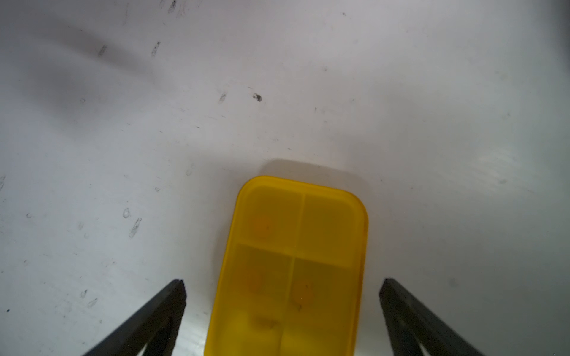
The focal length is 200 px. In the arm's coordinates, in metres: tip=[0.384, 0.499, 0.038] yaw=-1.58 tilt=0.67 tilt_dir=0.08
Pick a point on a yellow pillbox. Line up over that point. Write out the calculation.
Yellow pillbox: at (299, 235)
Spot straight below the gripper: (285, 286)
Offset right in the image: about 0.008 m
Offset up in the image: about 0.023 m
Image right, in the arm's axes = (cos(yaw), sin(yaw)) = (cos(-1.58), sin(-1.58)) = (-0.009, -1.000)
Image up, in the arm's axes = (-sin(yaw), cos(yaw)) = (1.000, -0.009)
Move = offset right * image right + offset up * image up = 0.008 * (-0.009, -1.000) + 0.023 * (1.000, -0.009) = (0.023, -0.008) m
New position = tip + move = (0.384, 0.499) + (0.023, -0.008) = (0.407, 0.491) m
Distance to move = sqrt(0.023^2 + (-0.008)^2) = 0.024 m
Lined up before moving (within 0.02 m)? 0.024 >= 0.02, so no
